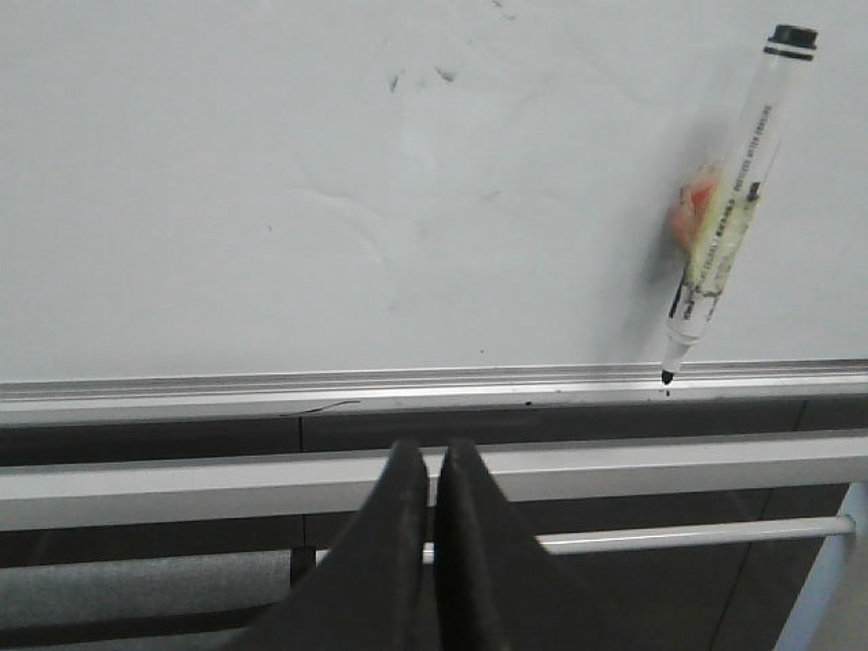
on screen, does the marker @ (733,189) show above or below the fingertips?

above

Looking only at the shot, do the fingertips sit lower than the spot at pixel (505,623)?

no

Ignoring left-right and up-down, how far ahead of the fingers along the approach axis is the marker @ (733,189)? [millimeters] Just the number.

138

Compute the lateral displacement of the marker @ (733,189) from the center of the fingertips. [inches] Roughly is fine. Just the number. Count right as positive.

4

